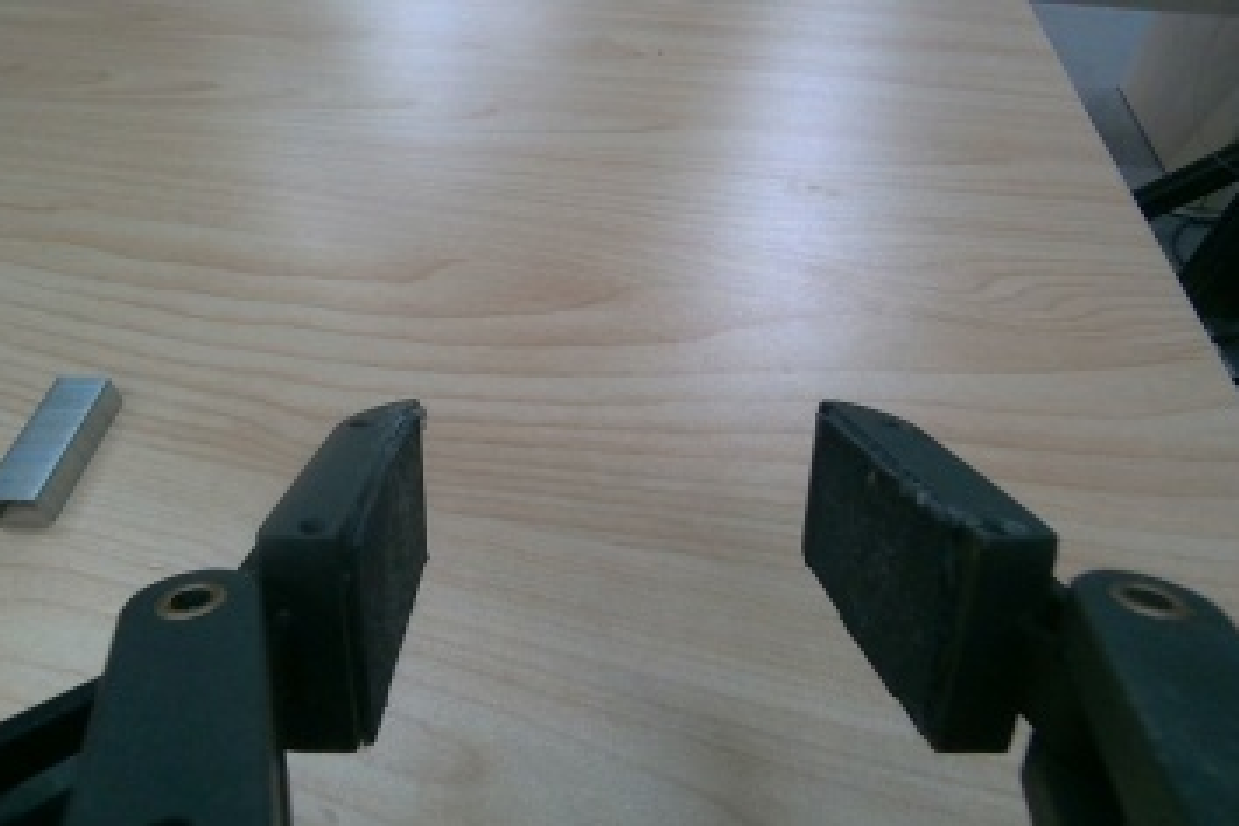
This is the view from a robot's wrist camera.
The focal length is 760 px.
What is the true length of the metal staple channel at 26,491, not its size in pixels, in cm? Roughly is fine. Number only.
4

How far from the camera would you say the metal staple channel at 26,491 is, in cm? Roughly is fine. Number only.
16

